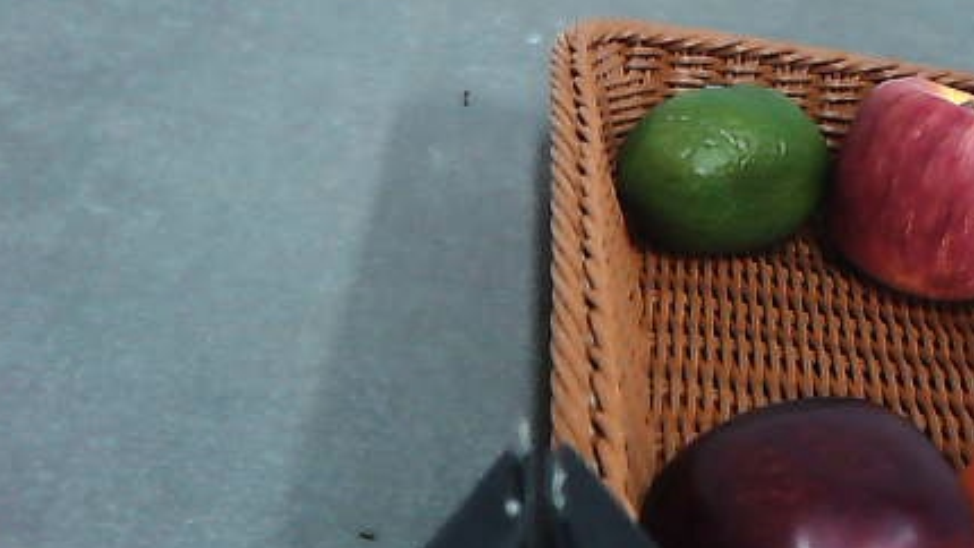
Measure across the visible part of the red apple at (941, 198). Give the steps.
Actual span ≈ 6.7 cm
Edges: (915, 292), (970, 96)
Span in pixels = √((970 - 915)² + (292 - 96)²) = 204 px
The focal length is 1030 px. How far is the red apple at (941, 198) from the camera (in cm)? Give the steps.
Depth = focal length × actual span / span in pixels = 1030 × 6.7 / 204 = 33.8 cm
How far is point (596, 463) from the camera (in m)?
0.202
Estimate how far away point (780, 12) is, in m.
0.639
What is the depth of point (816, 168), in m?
0.353
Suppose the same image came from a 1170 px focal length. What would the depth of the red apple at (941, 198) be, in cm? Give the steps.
Depth = focal length × actual span / span in pixels = 1170 × 6.7 / 204 = 38.4 cm
